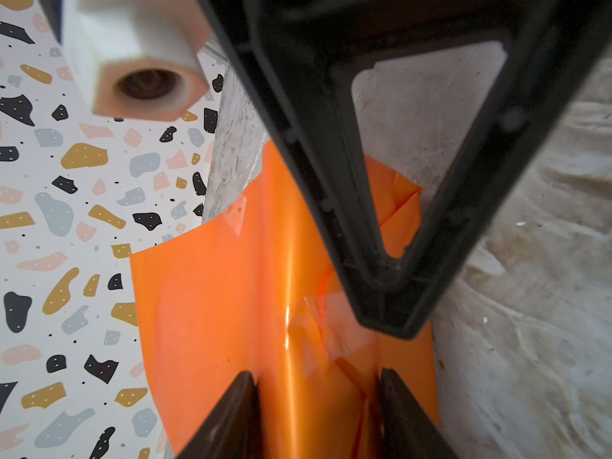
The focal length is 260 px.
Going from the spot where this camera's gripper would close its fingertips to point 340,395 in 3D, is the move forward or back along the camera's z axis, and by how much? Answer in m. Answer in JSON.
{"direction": "back", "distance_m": 0.022}

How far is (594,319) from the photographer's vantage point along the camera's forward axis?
0.079 meters

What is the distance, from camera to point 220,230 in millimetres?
135

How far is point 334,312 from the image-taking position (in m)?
0.077

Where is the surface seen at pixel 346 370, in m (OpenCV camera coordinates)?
(0.012, 0.039, 0.074)

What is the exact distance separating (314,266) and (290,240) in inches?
0.41

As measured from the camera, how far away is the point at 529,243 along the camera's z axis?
0.097 m

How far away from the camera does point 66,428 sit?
14.46 inches

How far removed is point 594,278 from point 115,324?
0.546 m

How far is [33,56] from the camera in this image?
17.54 inches

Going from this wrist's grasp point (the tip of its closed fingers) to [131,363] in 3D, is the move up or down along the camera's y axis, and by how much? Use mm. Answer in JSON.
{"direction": "down", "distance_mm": 149}

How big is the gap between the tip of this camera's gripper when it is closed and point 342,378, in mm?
25

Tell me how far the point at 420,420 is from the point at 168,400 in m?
0.145

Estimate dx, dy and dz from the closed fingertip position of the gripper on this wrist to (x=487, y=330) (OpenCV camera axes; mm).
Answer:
(70, -14, 9)

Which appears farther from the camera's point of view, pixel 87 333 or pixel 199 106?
pixel 199 106

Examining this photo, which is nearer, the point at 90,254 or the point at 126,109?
the point at 126,109

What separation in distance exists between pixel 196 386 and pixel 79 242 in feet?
1.401

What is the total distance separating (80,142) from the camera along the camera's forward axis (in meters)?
0.457

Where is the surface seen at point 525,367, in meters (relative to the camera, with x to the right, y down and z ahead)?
(0.083, 0.048, 0.090)

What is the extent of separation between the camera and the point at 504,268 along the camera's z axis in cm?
10.2

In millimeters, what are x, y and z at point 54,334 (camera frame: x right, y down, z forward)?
(-358, 141, 384)

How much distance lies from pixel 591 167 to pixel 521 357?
0.071m

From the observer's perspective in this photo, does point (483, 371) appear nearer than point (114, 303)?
Yes

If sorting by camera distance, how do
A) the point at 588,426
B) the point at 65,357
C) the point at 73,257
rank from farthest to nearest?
1. the point at 73,257
2. the point at 65,357
3. the point at 588,426

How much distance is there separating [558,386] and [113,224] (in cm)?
56.2

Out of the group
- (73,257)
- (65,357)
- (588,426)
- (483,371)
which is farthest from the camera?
(73,257)

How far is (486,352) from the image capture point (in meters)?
0.100
